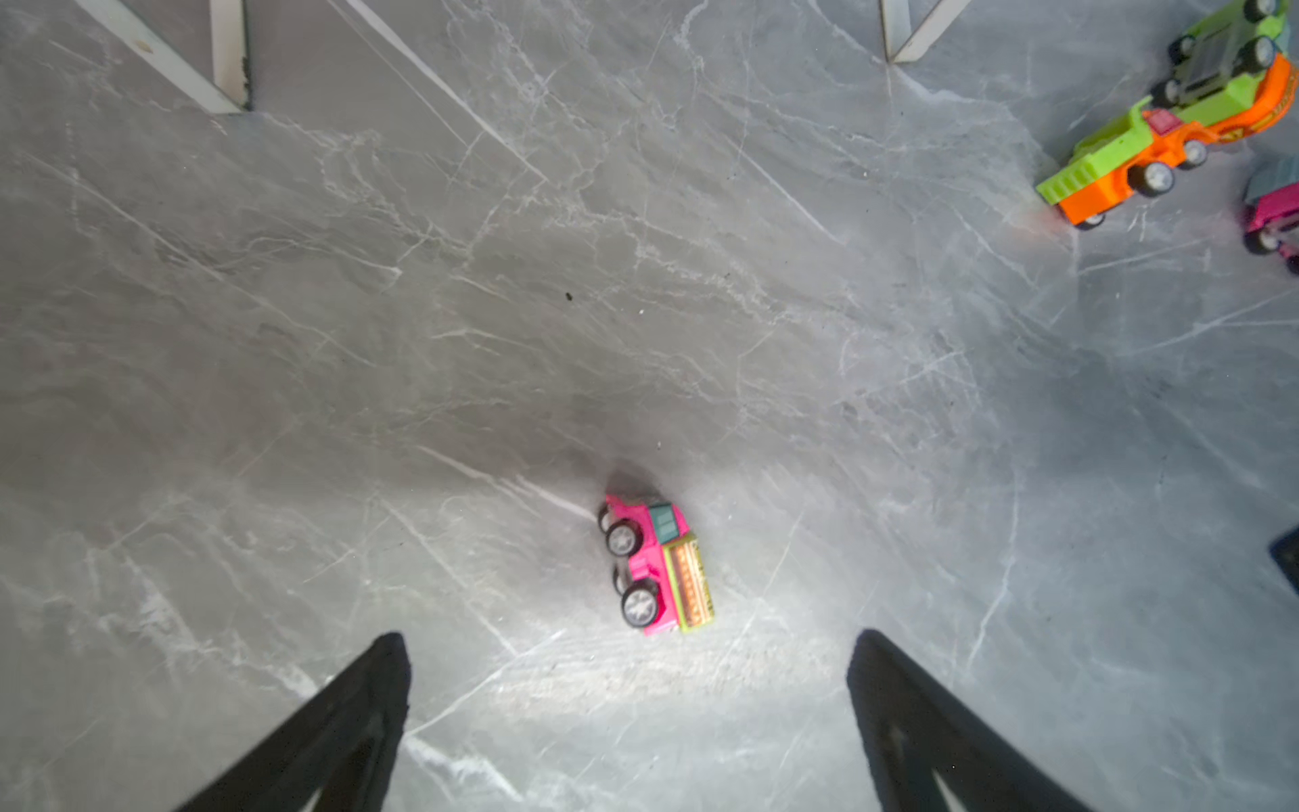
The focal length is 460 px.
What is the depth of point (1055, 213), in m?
0.206
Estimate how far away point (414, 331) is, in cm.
18.4
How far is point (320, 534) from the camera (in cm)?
17.8
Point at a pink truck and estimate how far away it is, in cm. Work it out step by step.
Pixel: (660, 582)
Opposite edges: (640, 505), (672, 628)
Span in the image = sqrt((672 - 640)^2 + (628 - 505)^2) = 127 px
True span: about 4.2 cm
Depth = focal length * true span / span in the image = 460 * 4.2 / 127 = 15.2 cm
